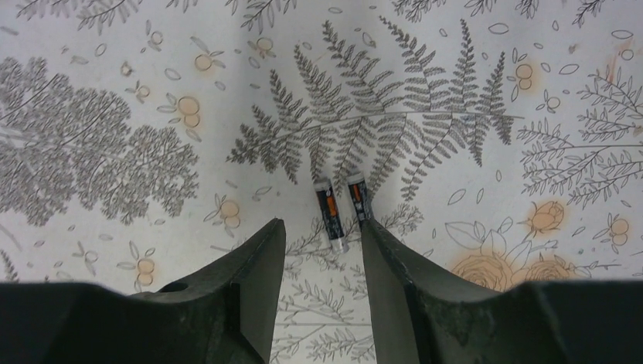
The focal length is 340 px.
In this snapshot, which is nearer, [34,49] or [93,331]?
[93,331]

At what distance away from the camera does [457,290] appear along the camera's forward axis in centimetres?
7.0

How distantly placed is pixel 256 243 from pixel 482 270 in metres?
0.15

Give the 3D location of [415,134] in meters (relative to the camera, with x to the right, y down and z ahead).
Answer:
(0.052, -0.026, 0.184)

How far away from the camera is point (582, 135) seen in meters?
0.18

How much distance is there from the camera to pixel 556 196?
0.19 m

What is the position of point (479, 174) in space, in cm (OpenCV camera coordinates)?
(8.9, -0.4, 18.7)

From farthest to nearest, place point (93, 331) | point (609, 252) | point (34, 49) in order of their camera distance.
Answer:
point (609, 252)
point (34, 49)
point (93, 331)

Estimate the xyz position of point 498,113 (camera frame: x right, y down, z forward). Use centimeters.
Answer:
(9.8, -3.8, 18.2)

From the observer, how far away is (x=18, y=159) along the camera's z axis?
18.3 cm

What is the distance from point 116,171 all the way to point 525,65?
0.23 m

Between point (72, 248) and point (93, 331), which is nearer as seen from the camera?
point (93, 331)

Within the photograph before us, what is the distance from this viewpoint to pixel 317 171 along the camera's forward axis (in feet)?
0.61

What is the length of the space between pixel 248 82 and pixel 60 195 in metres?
0.12

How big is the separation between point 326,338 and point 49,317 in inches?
7.54

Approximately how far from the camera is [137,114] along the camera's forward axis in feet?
0.59

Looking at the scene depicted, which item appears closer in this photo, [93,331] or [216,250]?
[93,331]

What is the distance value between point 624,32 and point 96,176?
29.7cm

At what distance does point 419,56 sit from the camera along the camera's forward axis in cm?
17.7

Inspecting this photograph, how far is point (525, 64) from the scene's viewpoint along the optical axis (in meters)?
0.18

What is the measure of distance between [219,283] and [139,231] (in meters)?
0.14

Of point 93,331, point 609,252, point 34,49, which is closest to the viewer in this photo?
point 93,331

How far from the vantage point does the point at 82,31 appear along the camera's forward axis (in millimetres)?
173
